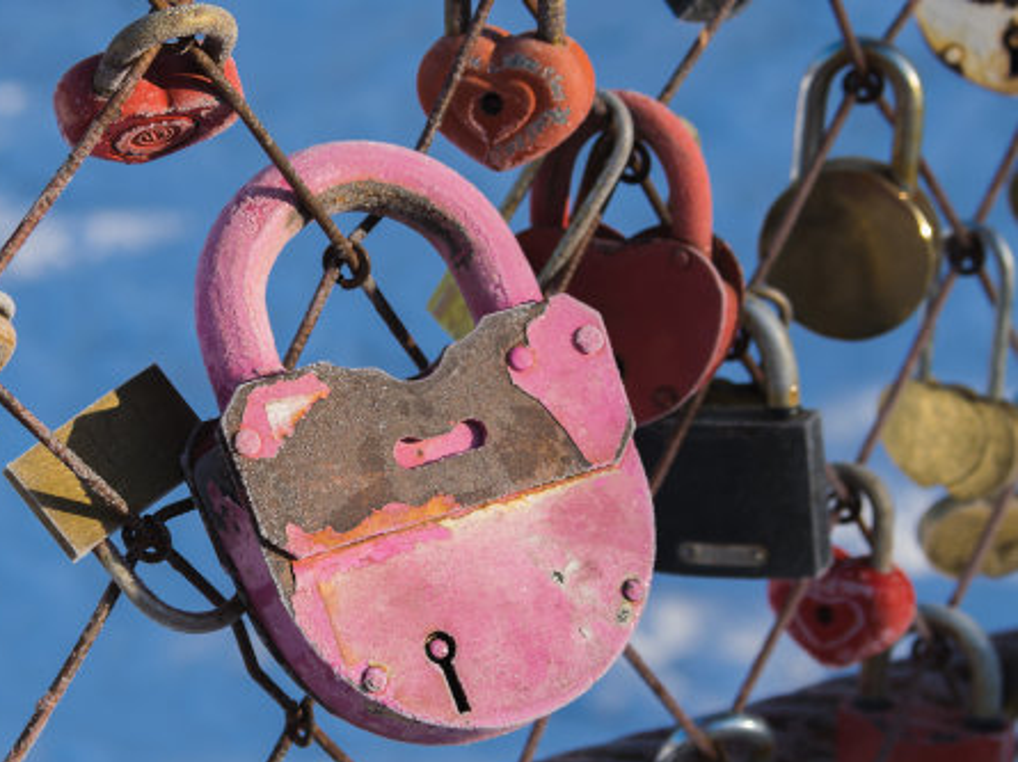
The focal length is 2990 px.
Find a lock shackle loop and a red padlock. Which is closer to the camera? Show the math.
Lock shackle loop: at (344, 191), depth ≈ 62.1 cm
Red padlock: at (653, 271), depth ≈ 69.5 cm
Depths: 62.1 < 69.5
Closer to the camera: lock shackle loop
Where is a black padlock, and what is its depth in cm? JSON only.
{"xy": [744, 474], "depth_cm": 74.6}
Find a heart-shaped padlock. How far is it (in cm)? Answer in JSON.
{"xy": [422, 472], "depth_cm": 60.0}
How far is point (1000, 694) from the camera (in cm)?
89.2
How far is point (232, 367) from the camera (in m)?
0.603
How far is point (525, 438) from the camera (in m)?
0.612
